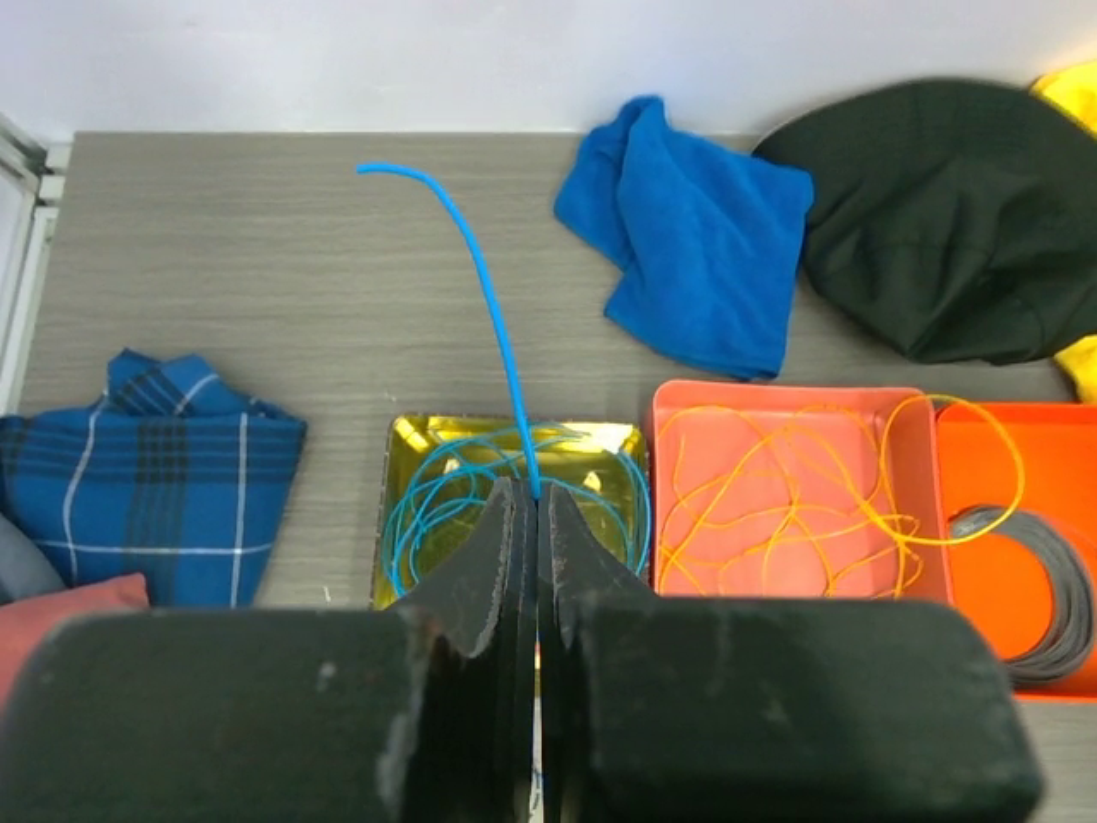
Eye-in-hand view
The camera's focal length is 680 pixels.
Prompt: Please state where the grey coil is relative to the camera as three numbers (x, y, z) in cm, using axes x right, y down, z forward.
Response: [34.5, 15.6, 44.6]

